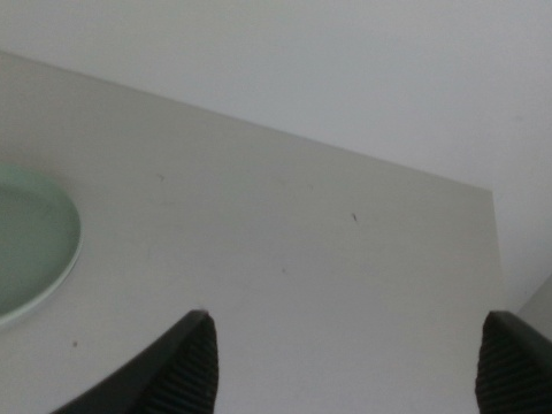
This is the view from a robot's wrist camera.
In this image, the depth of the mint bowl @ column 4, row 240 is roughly 0.45 m.
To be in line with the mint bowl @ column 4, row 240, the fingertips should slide 0.28 m to the left.
